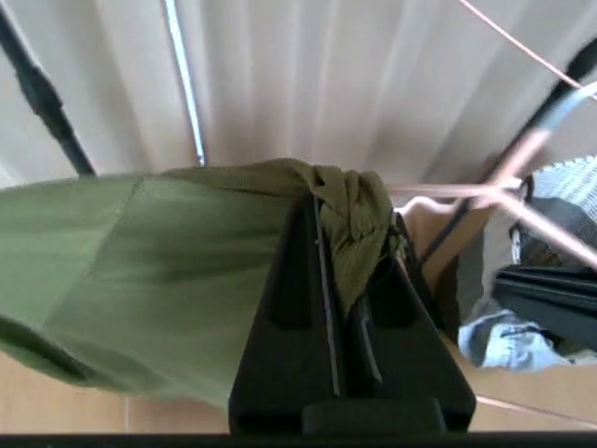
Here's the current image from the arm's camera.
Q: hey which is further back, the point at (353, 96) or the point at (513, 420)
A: point at (513, 420)
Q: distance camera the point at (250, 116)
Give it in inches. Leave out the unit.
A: 34
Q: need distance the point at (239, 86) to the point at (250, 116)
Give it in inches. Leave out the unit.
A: 3
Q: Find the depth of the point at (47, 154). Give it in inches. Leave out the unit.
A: 34
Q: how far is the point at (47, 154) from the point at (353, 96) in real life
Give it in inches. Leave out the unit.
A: 26
